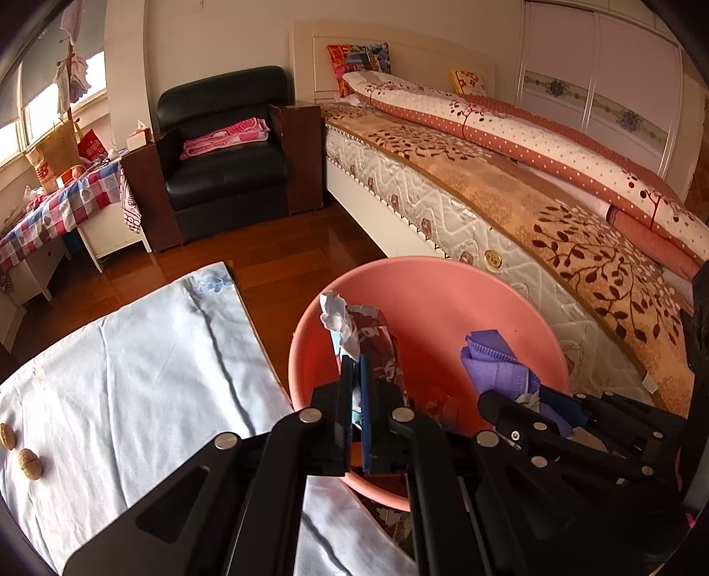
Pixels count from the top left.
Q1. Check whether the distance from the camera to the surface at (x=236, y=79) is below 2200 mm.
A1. Yes.

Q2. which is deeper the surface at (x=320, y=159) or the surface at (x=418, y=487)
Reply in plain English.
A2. Between the surface at (x=418, y=487) and the surface at (x=320, y=159), the one that lies farther from the camera is the surface at (x=320, y=159).

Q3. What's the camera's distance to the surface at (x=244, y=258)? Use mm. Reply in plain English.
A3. The z-distance from the camera to the surface at (x=244, y=258) is 1087 mm.

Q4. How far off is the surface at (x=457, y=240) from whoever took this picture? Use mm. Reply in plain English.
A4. From where the picture was taken, the surface at (x=457, y=240) is about 587 mm away.

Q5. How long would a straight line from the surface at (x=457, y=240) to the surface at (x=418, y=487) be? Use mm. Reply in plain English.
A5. The Euclidean distance from the surface at (x=457, y=240) to the surface at (x=418, y=487) measures 601 mm.

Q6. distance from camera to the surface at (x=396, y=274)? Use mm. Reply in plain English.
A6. The distance from the camera to the surface at (x=396, y=274) is 265 mm.

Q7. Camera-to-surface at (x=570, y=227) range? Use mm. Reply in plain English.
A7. The surface at (x=570, y=227) is at a depth of 375 mm.

